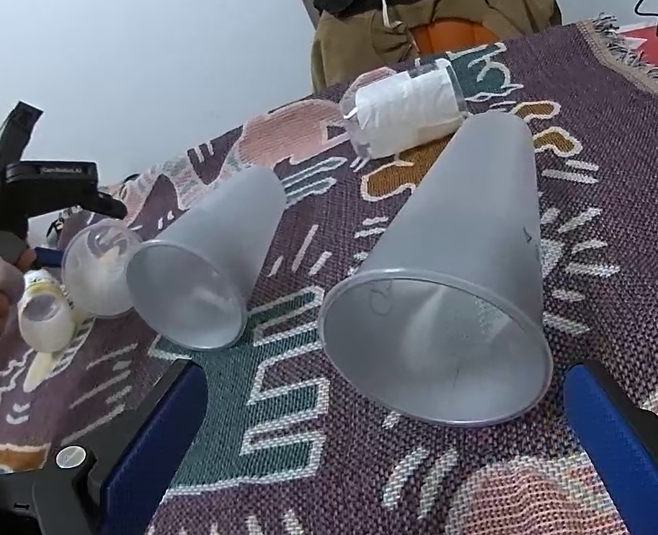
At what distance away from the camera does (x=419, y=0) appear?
886 millimetres

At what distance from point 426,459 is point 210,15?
182.5 cm

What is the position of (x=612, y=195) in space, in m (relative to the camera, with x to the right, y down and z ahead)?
(0.173, -0.043, 0.230)

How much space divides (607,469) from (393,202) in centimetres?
27.1

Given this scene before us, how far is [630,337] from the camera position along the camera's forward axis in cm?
15.8

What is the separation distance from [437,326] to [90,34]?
6.705ft

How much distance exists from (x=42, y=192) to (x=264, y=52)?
1.573m

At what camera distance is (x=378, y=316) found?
197 mm

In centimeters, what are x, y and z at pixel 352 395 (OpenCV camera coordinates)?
(1.1, 6.4, 21.6)

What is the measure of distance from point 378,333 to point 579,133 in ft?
0.766

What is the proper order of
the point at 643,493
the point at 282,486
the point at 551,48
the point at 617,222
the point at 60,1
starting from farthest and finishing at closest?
the point at 60,1 → the point at 551,48 → the point at 617,222 → the point at 282,486 → the point at 643,493

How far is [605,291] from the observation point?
184 millimetres

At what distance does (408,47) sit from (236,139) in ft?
2.087

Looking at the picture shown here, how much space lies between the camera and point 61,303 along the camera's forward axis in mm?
395

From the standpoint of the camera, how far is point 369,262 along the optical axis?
0.148 m

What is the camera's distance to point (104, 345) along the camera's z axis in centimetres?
36.6

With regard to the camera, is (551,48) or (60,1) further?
(60,1)

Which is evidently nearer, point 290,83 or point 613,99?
point 613,99

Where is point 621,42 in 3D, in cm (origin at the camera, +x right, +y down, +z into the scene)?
(31.8, -24.8, 36.6)

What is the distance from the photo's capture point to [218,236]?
0.269 metres

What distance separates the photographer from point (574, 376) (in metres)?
0.102

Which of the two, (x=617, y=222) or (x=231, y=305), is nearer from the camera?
(x=617, y=222)

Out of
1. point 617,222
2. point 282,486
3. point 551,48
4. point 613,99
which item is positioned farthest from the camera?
point 551,48
